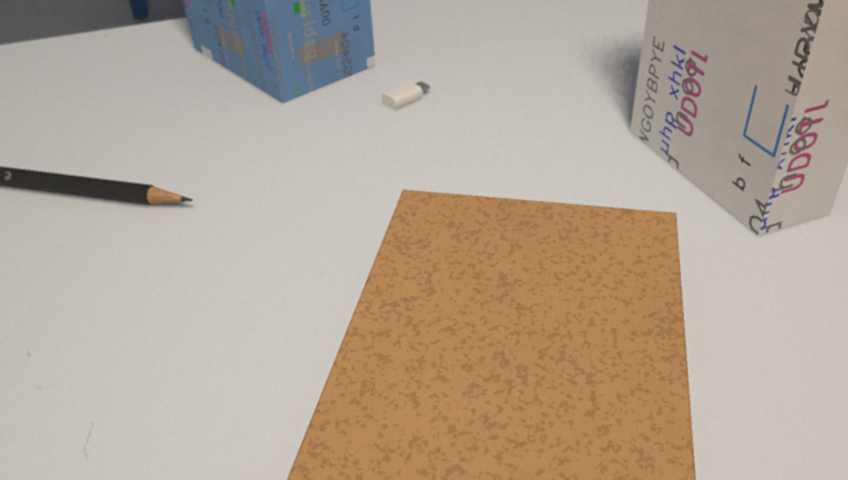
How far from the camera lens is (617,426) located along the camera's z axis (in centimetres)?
21.4

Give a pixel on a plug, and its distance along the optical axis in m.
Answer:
(404, 94), 0.400 m

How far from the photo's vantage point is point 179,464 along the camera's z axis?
23.4 cm

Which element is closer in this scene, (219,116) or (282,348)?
(282,348)

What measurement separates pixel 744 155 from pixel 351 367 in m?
0.18

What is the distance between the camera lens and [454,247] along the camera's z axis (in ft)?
0.91

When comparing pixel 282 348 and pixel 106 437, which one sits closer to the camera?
pixel 106 437

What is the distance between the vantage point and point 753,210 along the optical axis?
306 millimetres

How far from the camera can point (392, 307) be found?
255 millimetres

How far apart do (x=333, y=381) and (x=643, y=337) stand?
9.5cm

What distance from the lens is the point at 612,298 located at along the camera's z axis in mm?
254

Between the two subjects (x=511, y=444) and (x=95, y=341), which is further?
(x=95, y=341)

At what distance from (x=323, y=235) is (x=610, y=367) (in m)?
0.14

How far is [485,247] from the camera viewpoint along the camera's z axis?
0.28m

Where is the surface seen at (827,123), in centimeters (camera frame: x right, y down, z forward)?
(14.6, -4.2, 28.4)

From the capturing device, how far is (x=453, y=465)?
206 mm

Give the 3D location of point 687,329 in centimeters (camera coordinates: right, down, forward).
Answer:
(9.1, 3.1, 27.0)

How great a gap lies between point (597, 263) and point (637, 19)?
26.4cm
